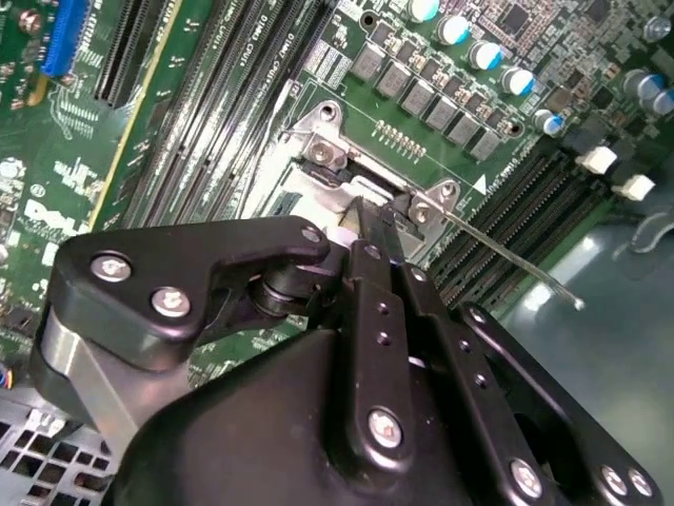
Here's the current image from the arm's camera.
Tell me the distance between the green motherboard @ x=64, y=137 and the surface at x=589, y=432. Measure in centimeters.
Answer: 18.8
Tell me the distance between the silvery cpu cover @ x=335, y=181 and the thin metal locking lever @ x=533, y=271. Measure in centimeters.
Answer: 9.7
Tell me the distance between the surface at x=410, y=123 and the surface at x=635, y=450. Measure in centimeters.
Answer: 12.8
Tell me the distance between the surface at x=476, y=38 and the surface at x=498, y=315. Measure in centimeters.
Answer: 12.0
